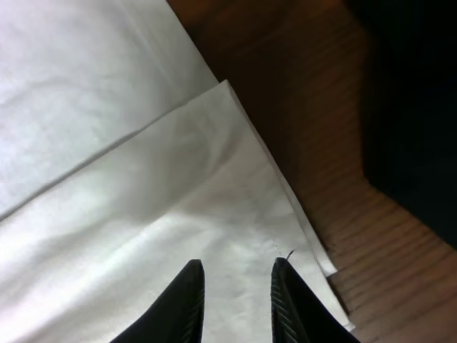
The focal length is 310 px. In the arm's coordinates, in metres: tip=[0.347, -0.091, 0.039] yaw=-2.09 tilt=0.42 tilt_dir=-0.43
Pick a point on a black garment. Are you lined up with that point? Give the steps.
Black garment: at (455, 134)
Where the gripper would land: (242, 244)
Gap right in the image ≈ 0.080 m
Gap up in the image ≈ 0.049 m
Image right, in the arm's axes = (cos(yaw), sin(yaw)) = (cos(-2.09), sin(-2.09)) = (-0.496, -0.868)
Image up, in the arm's axes = (-sin(yaw), cos(yaw)) = (0.868, -0.496)
Move = gap right × image right + gap up × image up = 0.080 × (-0.496, -0.868) + 0.049 × (0.868, -0.496) = (0.003, -0.094) m
New position = tip + move = (0.347, -0.091) + (0.003, -0.094) = (0.350, -0.185) m
Length of the move = √(0.003² + (-0.094)²) = 0.094 m
Lined up (within 0.02 m)? 0.094 ≥ 0.02, so no
